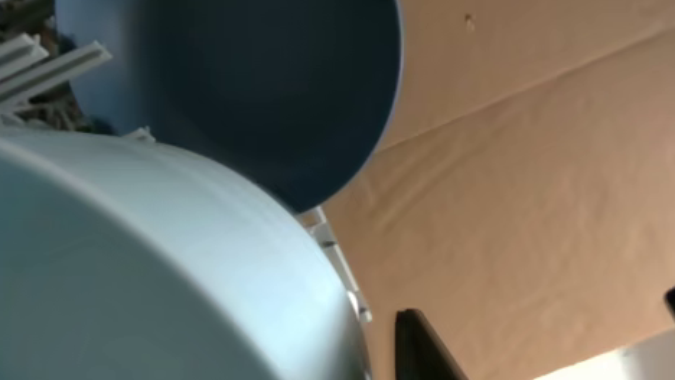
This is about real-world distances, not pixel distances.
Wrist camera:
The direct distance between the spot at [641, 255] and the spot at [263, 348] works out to 72 cm.
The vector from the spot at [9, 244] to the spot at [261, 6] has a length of 20 cm.
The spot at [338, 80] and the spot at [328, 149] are 4 cm apart.
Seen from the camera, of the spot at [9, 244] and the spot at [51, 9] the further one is the spot at [51, 9].
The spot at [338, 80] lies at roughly 26 cm from the camera.
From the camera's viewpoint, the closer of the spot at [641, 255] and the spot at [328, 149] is the spot at [328, 149].
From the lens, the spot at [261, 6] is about 27 cm away.
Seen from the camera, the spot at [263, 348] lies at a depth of 6 cm.
